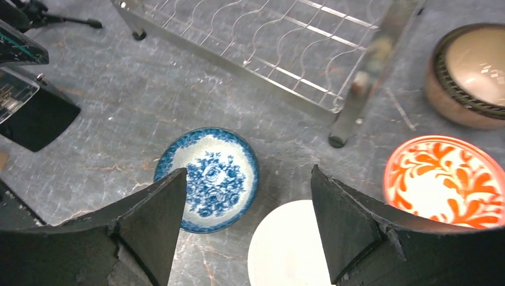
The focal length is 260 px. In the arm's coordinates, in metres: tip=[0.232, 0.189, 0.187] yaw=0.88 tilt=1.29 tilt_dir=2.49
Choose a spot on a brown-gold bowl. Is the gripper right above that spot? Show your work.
Brown-gold bowl: at (465, 72)
Going straight down, the gripper lands at: (266, 214)
Error right in the image ≈ 0.256 m
Error up in the image ≈ 0.165 m
Image right, in the arm's axes = (cos(yaw), sin(yaw)) = (cos(0.88), sin(0.88)) = (0.637, 0.771)
Image up, in the arm's axes = (-sin(yaw), cos(yaw)) = (-0.771, 0.637)
Move = error right * image right + error up * image up = 0.256 * (0.637, 0.771) + 0.165 * (-0.771, 0.637) = (0.036, 0.302) m
New position = tip + move = (0.232, 0.189) + (0.036, 0.302) = (0.268, 0.491) m
Distance to move = sqrt(0.036^2 + 0.302^2) = 0.304 m
Lined up (within 0.02 m)? 0.304 >= 0.02, so no
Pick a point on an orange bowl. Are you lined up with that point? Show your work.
Orange bowl: at (444, 178)
Going straight down, the gripper lands at: (266, 214)
Error right in the image ≈ 0.201 m
Error up in the image ≈ 0.033 m
Image right, in the arm's axes = (cos(yaw), sin(yaw)) = (cos(0.88), sin(0.88)) = (0.637, 0.771)
Image up, in the arm's axes = (-sin(yaw), cos(yaw)) = (-0.771, 0.637)
Move = error right * image right + error up * image up = 0.201 * (0.637, 0.771) + 0.033 * (-0.771, 0.637) = (0.103, 0.176) m
New position = tip + move = (0.232, 0.189) + (0.103, 0.176) = (0.335, 0.365) m
Distance to move = sqrt(0.103^2 + 0.176^2) = 0.204 m
Lined up (within 0.02 m)? 0.204 >= 0.02, so no
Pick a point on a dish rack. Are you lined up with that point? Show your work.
Dish rack: at (290, 44)
Going straight down, the gripper lands at: (266, 214)
Error right in the image ≈ 0.043 m
Error up in the image ≈ 0.262 m
Image right, in the arm's axes = (cos(yaw), sin(yaw)) = (cos(0.88), sin(0.88)) = (0.637, 0.771)
Image up, in the arm's axes = (-sin(yaw), cos(yaw)) = (-0.771, 0.637)
Move = error right * image right + error up * image up = 0.043 * (0.637, 0.771) + 0.262 * (-0.771, 0.637) = (-0.175, 0.200) m
New position = tip + move = (0.232, 0.189) + (-0.175, 0.200) = (0.057, 0.389) m
Distance to move = sqrt((-0.175)^2 + 0.200^2) = 0.266 m
Lined up (within 0.02 m)? 0.266 >= 0.02, so no
